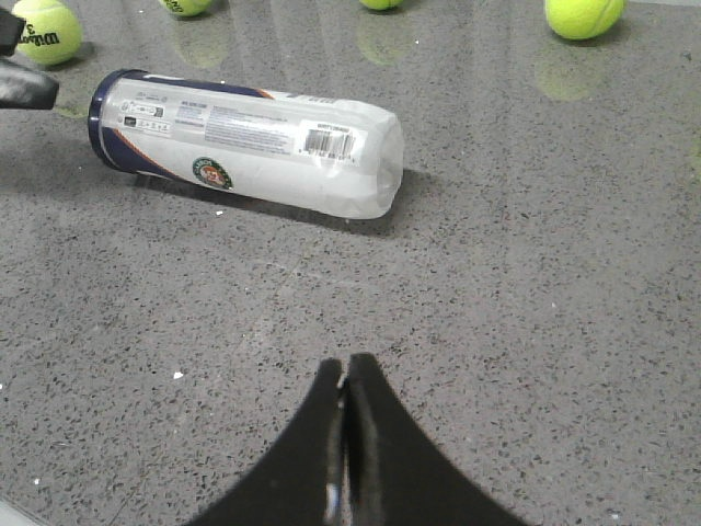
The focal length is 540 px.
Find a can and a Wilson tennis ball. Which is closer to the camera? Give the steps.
Can: pixel (322, 153), depth: about 31.7 cm
Wilson tennis ball: pixel (573, 19), depth: about 48.6 cm
Depths: 31.7 < 48.6
Answer: can
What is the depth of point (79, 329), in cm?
32.3
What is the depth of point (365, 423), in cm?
8.5
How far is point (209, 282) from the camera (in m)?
0.34
